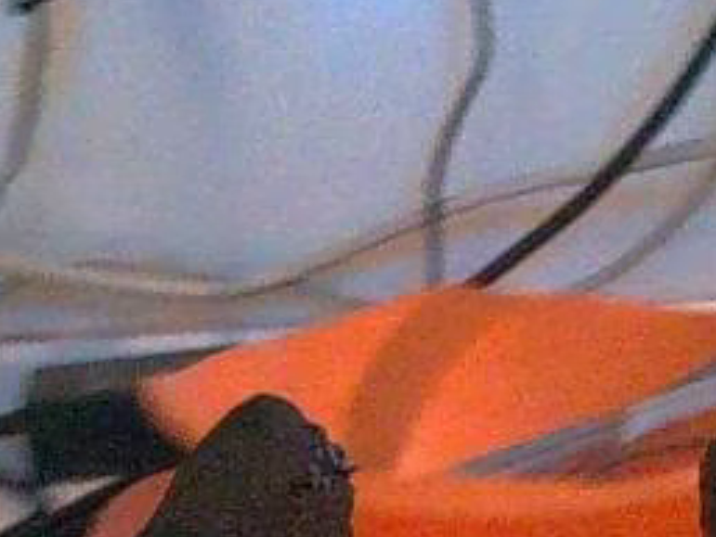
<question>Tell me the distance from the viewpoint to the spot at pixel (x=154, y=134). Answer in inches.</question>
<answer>About 18.0 in.</answer>
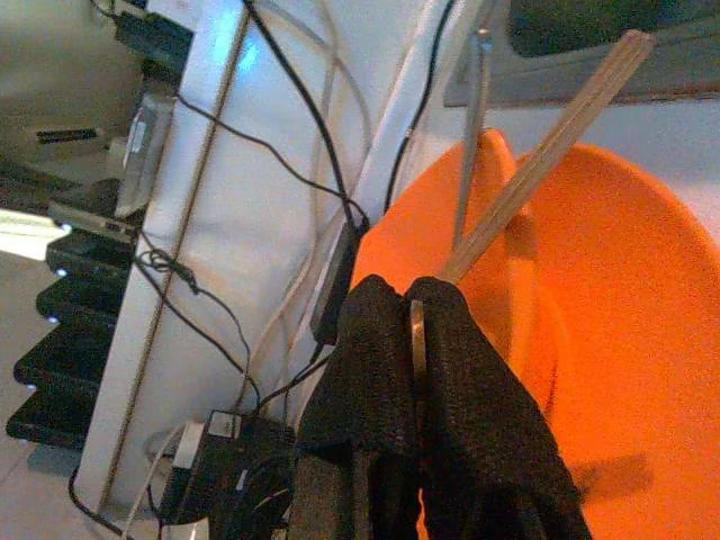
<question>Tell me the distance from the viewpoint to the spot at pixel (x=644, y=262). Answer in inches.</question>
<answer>About 5.7 in.</answer>
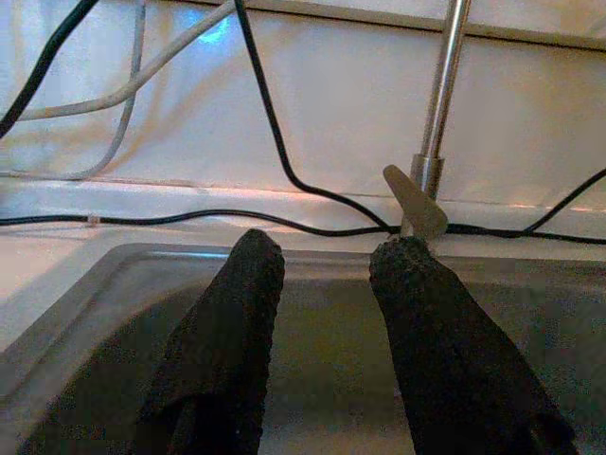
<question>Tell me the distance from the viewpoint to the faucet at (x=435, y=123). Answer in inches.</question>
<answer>About 12.5 in.</answer>
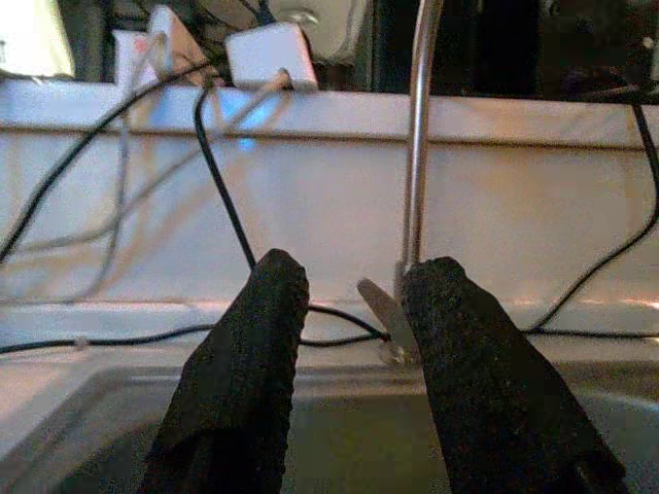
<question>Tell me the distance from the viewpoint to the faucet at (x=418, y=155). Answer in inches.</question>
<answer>About 13.4 in.</answer>
